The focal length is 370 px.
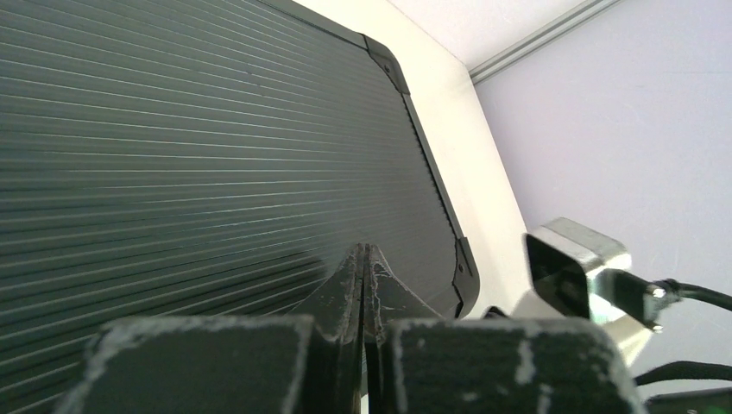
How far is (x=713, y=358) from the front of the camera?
0.63m

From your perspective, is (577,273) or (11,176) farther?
(577,273)

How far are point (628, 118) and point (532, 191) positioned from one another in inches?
8.88

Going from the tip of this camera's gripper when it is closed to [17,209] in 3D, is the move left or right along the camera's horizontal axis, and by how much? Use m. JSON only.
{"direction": "left", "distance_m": 0.094}

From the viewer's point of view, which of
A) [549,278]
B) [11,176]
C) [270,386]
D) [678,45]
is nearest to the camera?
[270,386]

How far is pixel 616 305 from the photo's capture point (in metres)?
0.17

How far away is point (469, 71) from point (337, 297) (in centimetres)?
91.2

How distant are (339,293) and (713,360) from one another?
0.84m

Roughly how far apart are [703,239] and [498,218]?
0.36 metres

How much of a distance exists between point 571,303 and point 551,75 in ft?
2.54

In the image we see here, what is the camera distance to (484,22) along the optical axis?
73.9cm

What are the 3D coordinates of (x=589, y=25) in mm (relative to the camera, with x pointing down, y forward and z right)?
(-381, 762, 460)

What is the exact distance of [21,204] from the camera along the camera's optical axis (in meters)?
0.10

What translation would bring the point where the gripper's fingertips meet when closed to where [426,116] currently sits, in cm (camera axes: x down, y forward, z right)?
(-15.5, 39.8, 8.9)

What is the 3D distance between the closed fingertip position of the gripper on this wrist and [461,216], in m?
0.39

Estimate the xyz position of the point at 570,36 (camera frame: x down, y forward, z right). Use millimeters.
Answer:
(-367, 784, 432)

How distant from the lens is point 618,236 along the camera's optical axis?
72.1cm

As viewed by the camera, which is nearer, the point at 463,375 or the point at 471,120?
the point at 463,375

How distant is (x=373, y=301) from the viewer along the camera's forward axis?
0.287ft

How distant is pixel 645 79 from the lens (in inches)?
27.66

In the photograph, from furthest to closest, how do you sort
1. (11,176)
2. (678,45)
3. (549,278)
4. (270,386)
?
(678,45) → (549,278) → (11,176) → (270,386)

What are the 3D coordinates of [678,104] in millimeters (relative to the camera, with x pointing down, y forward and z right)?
(-190, 672, 568)

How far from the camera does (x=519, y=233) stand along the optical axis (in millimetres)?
712

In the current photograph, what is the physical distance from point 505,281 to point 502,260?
0.128 feet

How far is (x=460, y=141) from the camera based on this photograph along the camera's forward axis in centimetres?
63.3

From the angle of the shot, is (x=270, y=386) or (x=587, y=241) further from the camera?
(x=587, y=241)

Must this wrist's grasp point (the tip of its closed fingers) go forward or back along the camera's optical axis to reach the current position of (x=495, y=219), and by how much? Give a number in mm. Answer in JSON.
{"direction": "forward", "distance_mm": 484}
